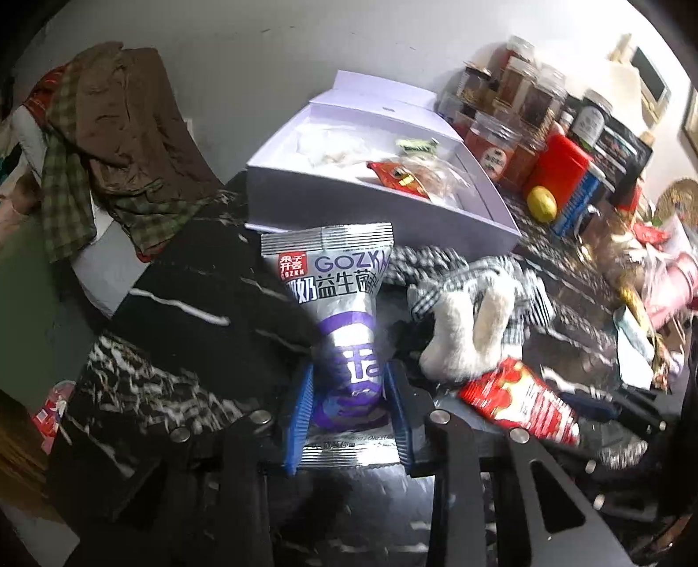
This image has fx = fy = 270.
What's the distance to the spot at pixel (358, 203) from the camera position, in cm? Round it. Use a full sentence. Looking through the camera, the spot at pixel (358, 203) is about 19 centimeters away.
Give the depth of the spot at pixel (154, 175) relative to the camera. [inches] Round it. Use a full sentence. The spot at pixel (154, 175) is at a depth of 20 inches.
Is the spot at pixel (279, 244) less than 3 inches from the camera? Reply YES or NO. NO.
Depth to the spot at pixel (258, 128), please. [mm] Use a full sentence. The spot at pixel (258, 128) has a depth from the camera of 616 millimeters.
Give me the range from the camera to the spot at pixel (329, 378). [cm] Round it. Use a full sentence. The camera is separated from the spot at pixel (329, 378) by 10 centimeters.
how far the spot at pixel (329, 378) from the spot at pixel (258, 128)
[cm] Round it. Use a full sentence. As the crow flies, the spot at pixel (329, 378) to the spot at pixel (258, 128) is 73 centimeters.
